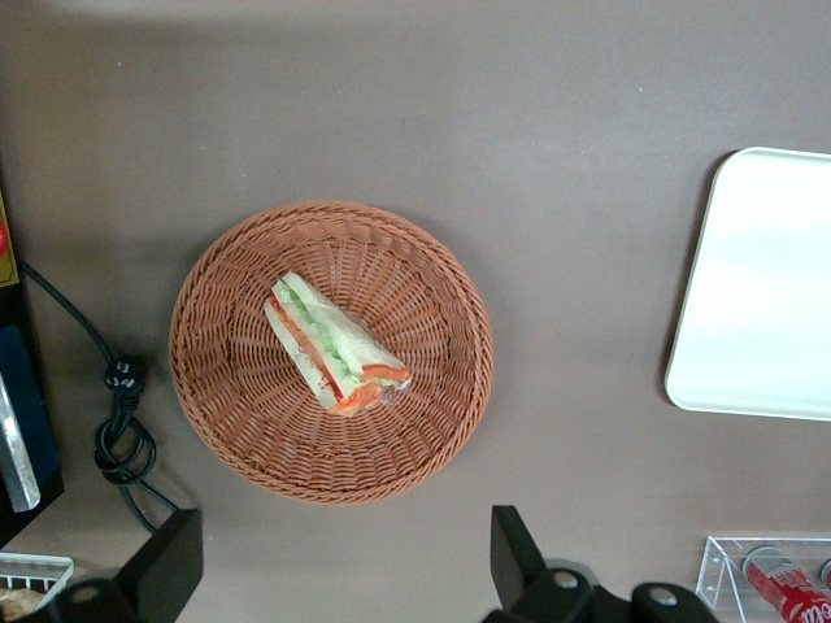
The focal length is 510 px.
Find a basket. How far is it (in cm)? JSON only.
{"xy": [234, 278], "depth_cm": 46.3}
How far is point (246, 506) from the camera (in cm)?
55.9
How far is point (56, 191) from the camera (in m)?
0.467
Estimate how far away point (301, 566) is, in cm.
58.1
